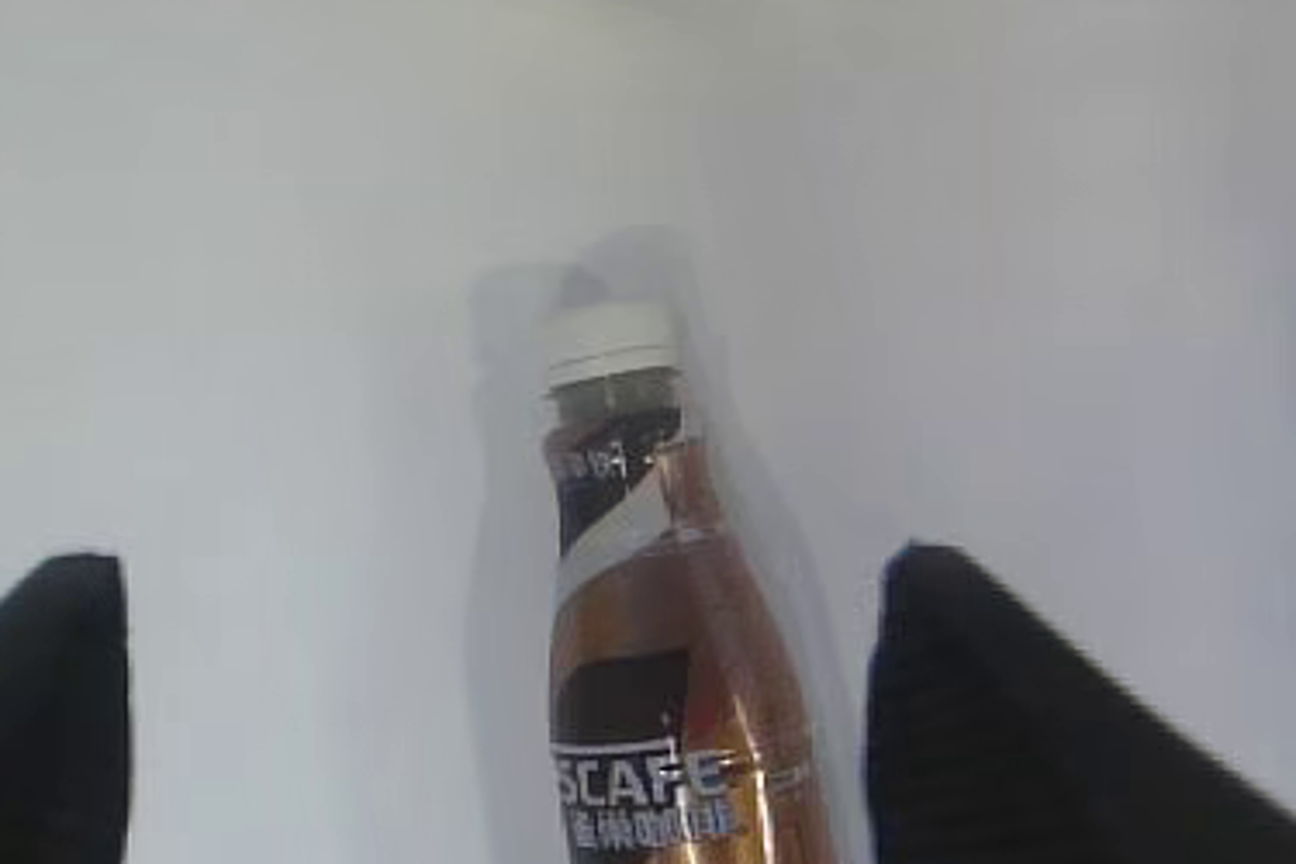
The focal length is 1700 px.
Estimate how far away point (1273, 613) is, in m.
0.418
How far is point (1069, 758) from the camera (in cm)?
9.0
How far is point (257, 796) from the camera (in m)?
0.413
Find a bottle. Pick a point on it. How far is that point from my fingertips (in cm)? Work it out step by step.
Where the fingertips would meet: pixel (498, 671), depth ≈ 12.0 cm
Bottle: pixel (692, 796), depth ≈ 35.7 cm
Forward = object depth - fingertip depth = 35.7 - 12.0 = 23.7 cm
Right of the fingertips ≈ 4.5 cm
Down from the fingertips ≈ 8.8 cm
Total distance = √(forward² + right² + down²) = √(23.7² + 4.5² + 8.8²) = 25.7 cm
